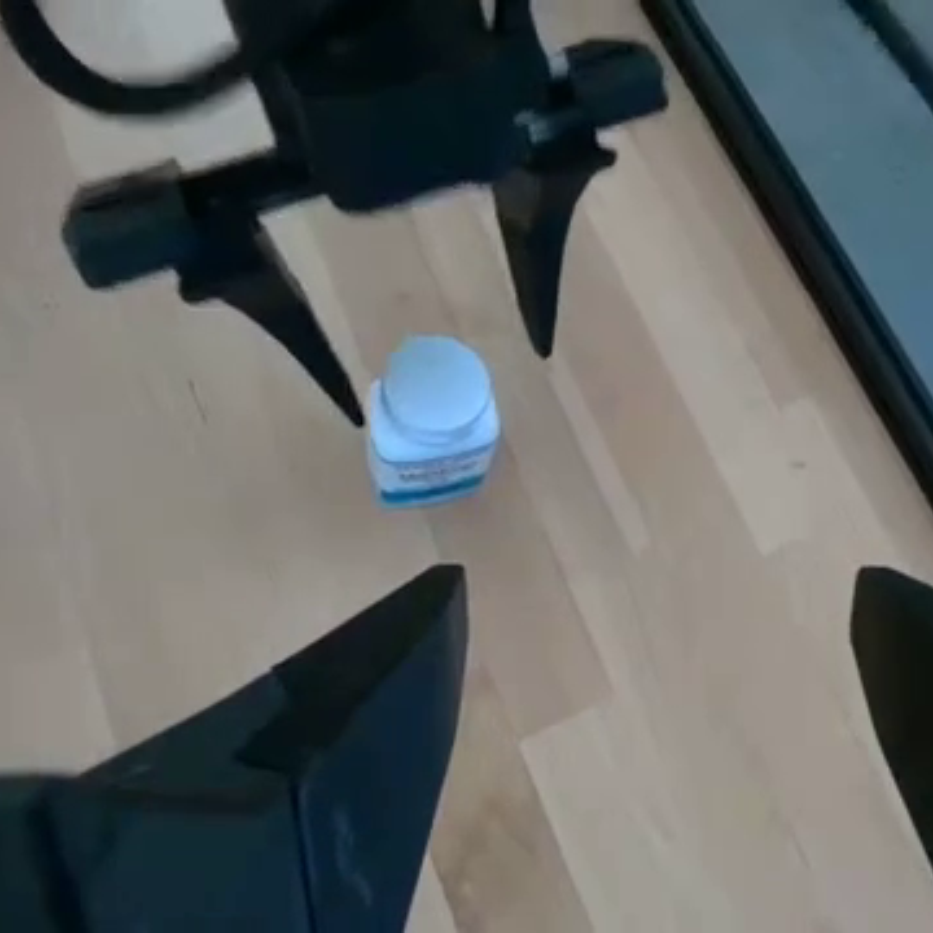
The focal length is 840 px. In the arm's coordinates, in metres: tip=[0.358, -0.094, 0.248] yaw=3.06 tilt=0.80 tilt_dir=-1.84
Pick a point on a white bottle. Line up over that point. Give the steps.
White bottle: pixel (431, 405)
Spot straight below the gripper: (483, 765)
Error right in the picture: about -0.033 m
Error up in the picture: about 0.117 m
Picture right, in the arm's axes = (cos(yaw), sin(yaw)) = (cos(3.06), sin(3.06)) = (-0.997, 0.082)
Picture up, in the arm's axes = (-sin(yaw), cos(yaw)) = (-0.082, -0.997)
Move = error right * picture right + error up * picture up = -0.033 * (-0.997, 0.082) + 0.117 * (-0.082, -0.997) = (0.023, -0.119) m
New position = tip + move = (0.358, -0.094) + (0.023, -0.119) = (0.381, -0.213) m
Length of the move = sqrt(0.023^2 + (-0.119)^2) = 0.121 m
Lined up before moving (within 0.02 m)? 0.121 >= 0.02, so no
